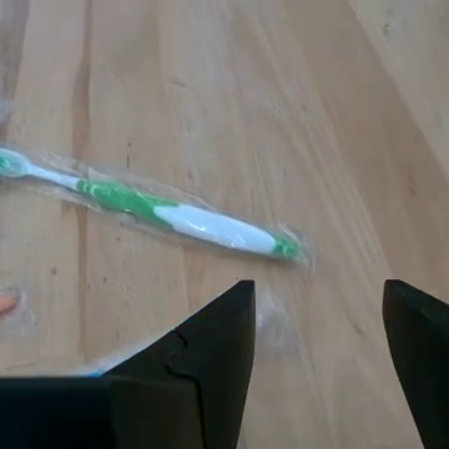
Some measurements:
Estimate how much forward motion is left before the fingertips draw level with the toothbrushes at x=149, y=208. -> 9.4 centimetres from the fingertips.
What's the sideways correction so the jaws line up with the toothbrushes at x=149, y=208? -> From here, 7.6 centimetres to the left.
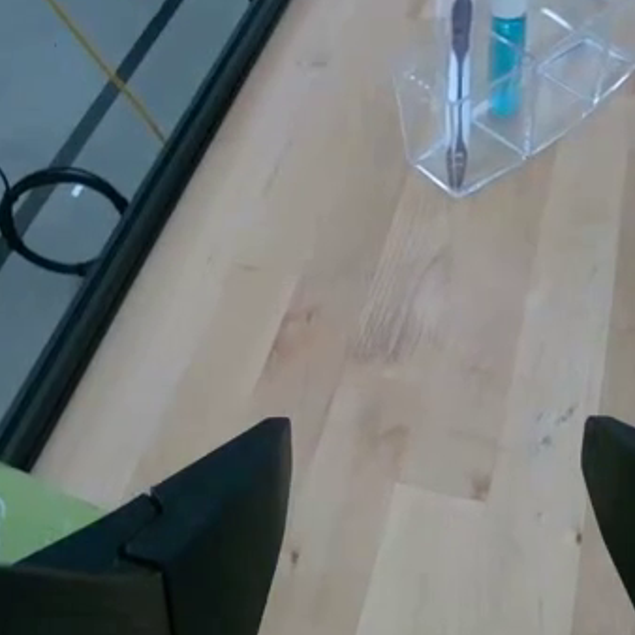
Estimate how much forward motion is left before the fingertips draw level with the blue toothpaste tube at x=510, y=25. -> 30.8 centimetres from the fingertips.
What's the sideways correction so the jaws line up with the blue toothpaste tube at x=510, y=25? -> From here, 6.9 centimetres to the right.
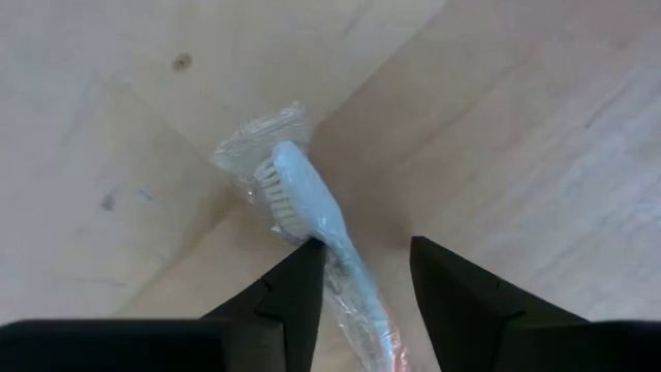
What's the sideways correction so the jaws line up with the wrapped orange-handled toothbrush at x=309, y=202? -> From here, 1.7 centimetres to the left.
